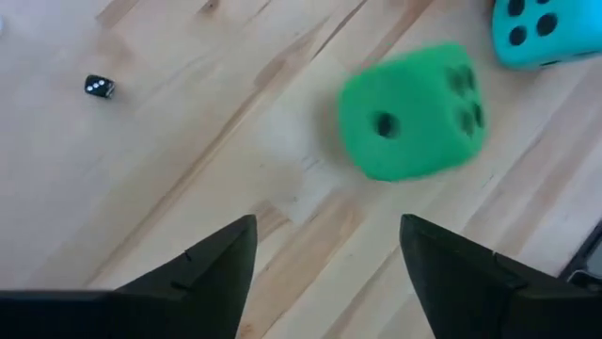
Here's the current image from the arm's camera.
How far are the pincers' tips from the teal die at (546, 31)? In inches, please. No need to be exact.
11 inches

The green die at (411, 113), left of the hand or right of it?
right

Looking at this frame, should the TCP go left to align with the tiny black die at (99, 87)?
yes

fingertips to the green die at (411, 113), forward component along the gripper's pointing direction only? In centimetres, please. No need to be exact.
9 centimetres

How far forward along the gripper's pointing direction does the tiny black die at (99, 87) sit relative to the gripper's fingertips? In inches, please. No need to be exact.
5 inches

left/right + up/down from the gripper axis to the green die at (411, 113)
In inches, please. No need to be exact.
right 2 inches and up 1 inch

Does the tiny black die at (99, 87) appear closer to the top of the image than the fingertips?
yes

